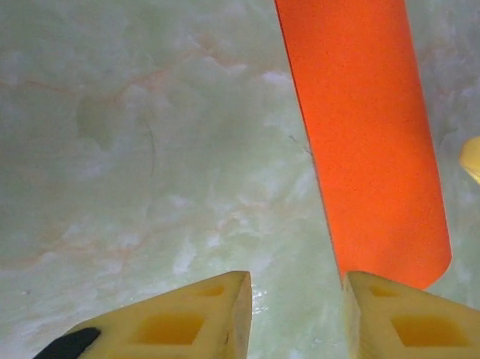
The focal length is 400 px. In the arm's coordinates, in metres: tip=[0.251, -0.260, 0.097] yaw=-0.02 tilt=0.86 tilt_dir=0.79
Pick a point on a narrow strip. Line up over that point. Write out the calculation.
Narrow strip: at (368, 123)
Going straight down, the gripper lands at: (170, 225)
Error right in the image ≈ 0.116 m
Error up in the image ≈ 0.051 m
Image right, in the arm's axes = (cos(yaw), sin(yaw)) = (cos(-0.02), sin(-0.02)) = (1.000, -0.020)
Image up, in the arm's axes = (-sin(yaw), cos(yaw)) = (0.020, 1.000)
Move = error right × image right + error up × image up = 0.116 × (1.000, -0.020) + 0.051 × (0.020, 1.000) = (0.117, 0.049) m
Goal = tip + move = (0.251, -0.260) + (0.117, 0.049) = (0.368, -0.211) m
Distance to move = √(0.117² + 0.049²) = 0.127 m
Lined up to begin with (within 0.02 m)? 0.127 ≥ 0.02, so no
